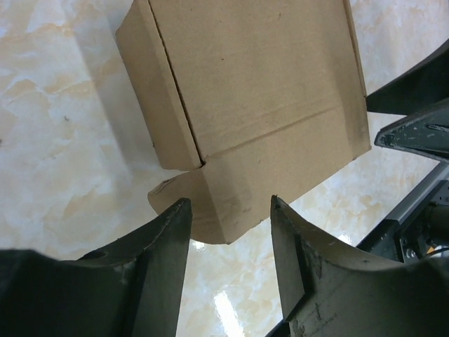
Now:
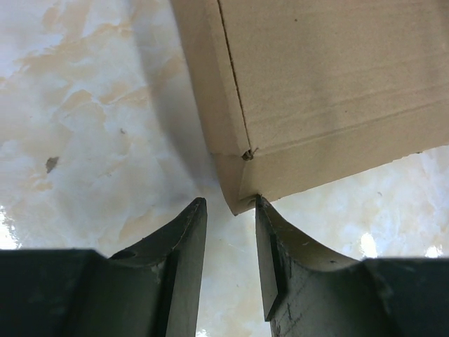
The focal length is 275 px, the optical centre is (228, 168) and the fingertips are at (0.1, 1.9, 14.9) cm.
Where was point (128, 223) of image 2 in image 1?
[73, 201]
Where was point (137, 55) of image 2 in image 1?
[80, 53]
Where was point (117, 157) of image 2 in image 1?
[61, 142]
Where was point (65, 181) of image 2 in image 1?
[9, 162]
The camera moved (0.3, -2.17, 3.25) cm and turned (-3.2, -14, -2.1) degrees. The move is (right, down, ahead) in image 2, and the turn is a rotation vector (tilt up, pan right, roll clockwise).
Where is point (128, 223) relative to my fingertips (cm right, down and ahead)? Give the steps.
In image 1: (73, 201)
Lens distortion: small
Corrected for the turn = (73, 201) rotated by (3.2, 14, 2.1) degrees = (152, 179)
Disparity in y = 179 − 223 = -44 px
Pixels from centre = 179 − 168 = 11 px
Depth = (focal length × move down − pixels from centre × move ahead) / disparity = (275 × (-2.17) − 11 × 3.25) / (-44) = (-596.75 − 35.75) / (-44) = -632.5 / (-44) = 14.4 cm
Right of the camera = (x − centre x) × depth / focal length = (128 − 228) × 14.4 / 275 = -5.2 cm
Down from the camera = (y − centre y) × depth / focal length = (223 − 168) × 14.4 / 275 = 2.9 cm
From the fingertips = (right, down, depth) − fingertips = (-5.2, 2.9, 14.4) − (0.1, 1.9, 14.9) = (-5.3, 1.0, -0.5) cm
Would the fingertips close on that exact spot? no
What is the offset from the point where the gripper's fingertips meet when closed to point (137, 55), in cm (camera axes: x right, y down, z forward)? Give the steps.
In image 1: (80, 53)
Lens distortion: small
Corrected for the turn = (80, 53) rotated by (3.2, 14, 2.1) degrees = (160, 42)
Disparity in x = 160 − 137 = 23 px
Pixels from centre = 160 − 228 = -68 px
Depth = (focal length × move right − pixels from centre × move ahead) / disparity = (275 × 0.3 − (-68) × 3.25) / 23 = (82.5 − (-221)) / 23 = 303.5 / 23 = 13.2 cm
Right of the camera = (x − centre x) × depth / focal length = (137 − 228) × 13.2 / 275 = -4.4 cm
Down from the camera = (y − centre y) × depth / focal length = (55 − 168) × 13.2 / 275 = -5.4 cm
From the fingertips = (right, down, depth) − fingertips = (-4.4, -5.4, 13.2) − (0.1, 1.9, 14.9) = (-4.5, -7.3, -1.7) cm
Would the fingertips close on that exact spot? no
